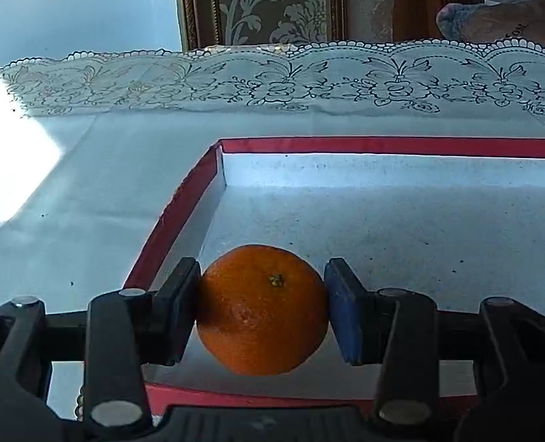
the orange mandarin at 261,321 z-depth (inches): 5.1
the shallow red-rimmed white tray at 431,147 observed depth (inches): 12.0
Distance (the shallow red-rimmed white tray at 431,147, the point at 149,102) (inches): 11.6
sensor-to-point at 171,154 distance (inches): 14.8
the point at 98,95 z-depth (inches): 19.7
